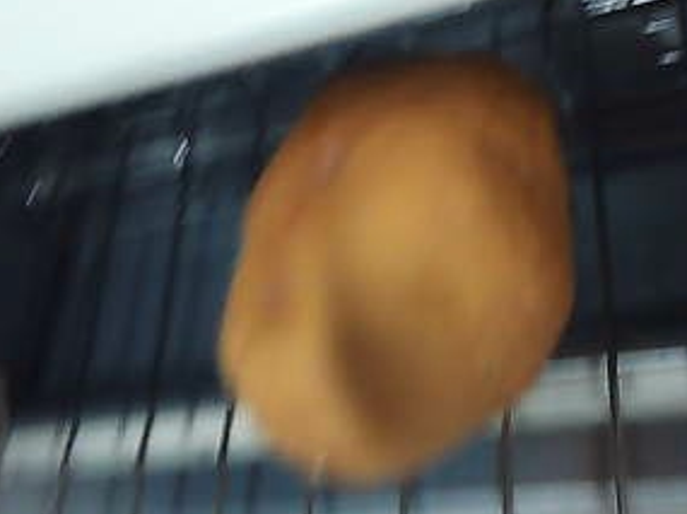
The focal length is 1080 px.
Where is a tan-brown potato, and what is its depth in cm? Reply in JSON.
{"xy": [401, 293], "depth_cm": 18.6}
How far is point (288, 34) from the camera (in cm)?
13.0
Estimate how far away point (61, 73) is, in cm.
14.1
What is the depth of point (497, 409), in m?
0.199
